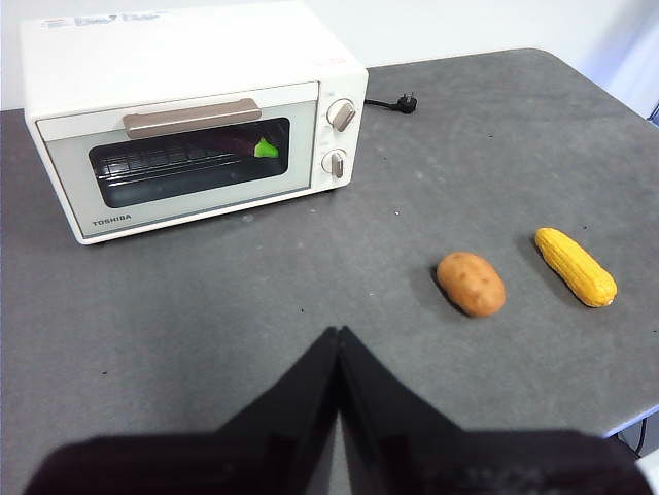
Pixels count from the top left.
Would the potato make it through a 3.6 centimetres-wide passage?
No
If you measured straight from the potato at (472, 284) to the beige handle at (243, 110) with a ruler, what would you get? Use a full sentence.
Measured in 3D, the distance from the potato at (472, 284) to the beige handle at (243, 110) is 32.2 centimetres.
Estimate the physical length of the potato from the picture. Use a full sentence.
The maximum extent of the potato is roughly 8.9 centimetres.
